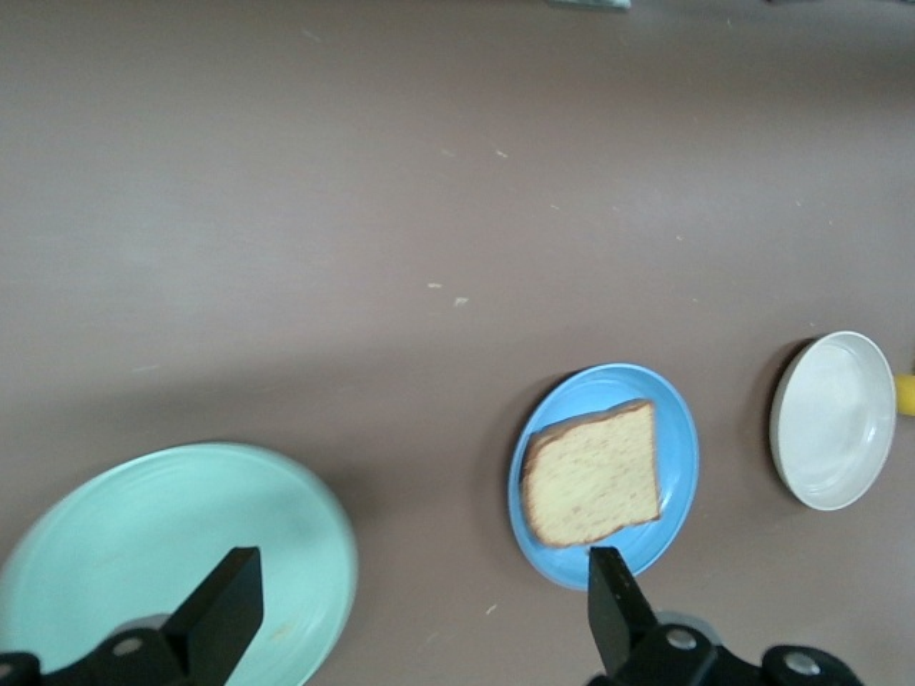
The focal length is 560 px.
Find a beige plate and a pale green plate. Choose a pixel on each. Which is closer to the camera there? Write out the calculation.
Beige plate: at (835, 419), depth ≈ 62.3 cm
Pale green plate: at (142, 543), depth ≈ 34.9 cm
Depths: 34.9 < 62.3
Answer: pale green plate
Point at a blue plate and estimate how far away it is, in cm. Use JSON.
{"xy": [674, 428], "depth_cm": 50.6}
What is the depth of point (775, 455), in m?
0.57
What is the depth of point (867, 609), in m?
0.69
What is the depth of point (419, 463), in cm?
42.9
